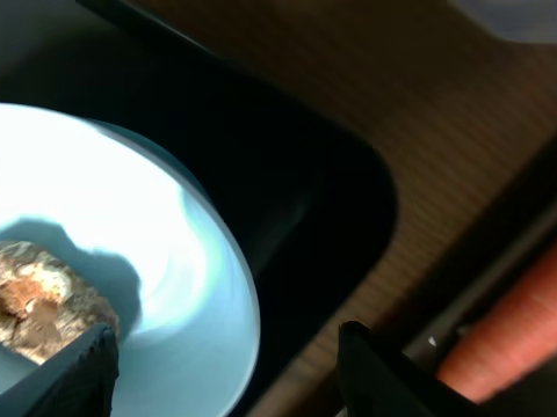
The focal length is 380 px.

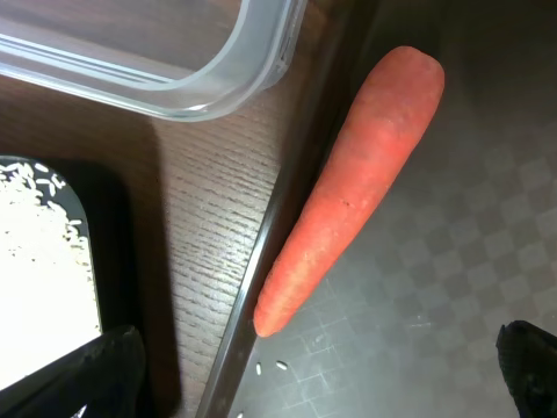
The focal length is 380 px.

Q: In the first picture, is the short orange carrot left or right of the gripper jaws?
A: right
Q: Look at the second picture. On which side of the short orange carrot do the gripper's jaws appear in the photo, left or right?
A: left
